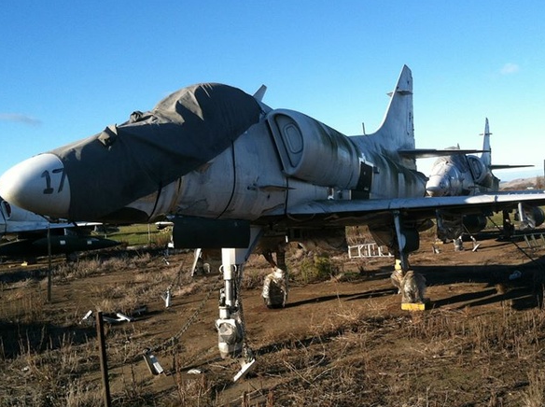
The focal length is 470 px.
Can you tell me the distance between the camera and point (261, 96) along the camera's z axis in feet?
31.8

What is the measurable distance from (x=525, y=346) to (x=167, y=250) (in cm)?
2368

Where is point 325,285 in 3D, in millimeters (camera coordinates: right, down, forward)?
(1719, 2644, 15339)

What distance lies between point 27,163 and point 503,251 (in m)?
21.5

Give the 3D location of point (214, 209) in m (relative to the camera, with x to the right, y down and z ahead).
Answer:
(-0.91, 0.09, 7.49)

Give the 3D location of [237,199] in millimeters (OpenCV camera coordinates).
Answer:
(-566, -71, 7747)

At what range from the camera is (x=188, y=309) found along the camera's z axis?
12.3m

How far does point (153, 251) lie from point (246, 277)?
14970mm

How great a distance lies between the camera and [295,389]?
580cm

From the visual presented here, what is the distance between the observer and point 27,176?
5423 millimetres

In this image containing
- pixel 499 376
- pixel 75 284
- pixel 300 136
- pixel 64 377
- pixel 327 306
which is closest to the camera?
pixel 499 376

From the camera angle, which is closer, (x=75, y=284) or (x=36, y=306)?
(x=36, y=306)

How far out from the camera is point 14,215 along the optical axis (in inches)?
1170

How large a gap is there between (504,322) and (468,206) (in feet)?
9.51

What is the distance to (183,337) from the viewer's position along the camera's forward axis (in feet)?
30.8

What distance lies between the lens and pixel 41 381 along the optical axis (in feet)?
22.4

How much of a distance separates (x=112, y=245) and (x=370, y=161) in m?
21.3

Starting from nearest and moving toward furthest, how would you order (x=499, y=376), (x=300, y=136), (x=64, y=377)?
1. (x=499, y=376)
2. (x=64, y=377)
3. (x=300, y=136)

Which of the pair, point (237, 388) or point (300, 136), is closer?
point (237, 388)

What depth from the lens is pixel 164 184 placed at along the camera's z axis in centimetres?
647

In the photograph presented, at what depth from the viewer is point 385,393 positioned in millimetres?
5407

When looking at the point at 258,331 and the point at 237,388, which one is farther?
the point at 258,331

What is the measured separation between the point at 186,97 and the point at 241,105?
1.00 m
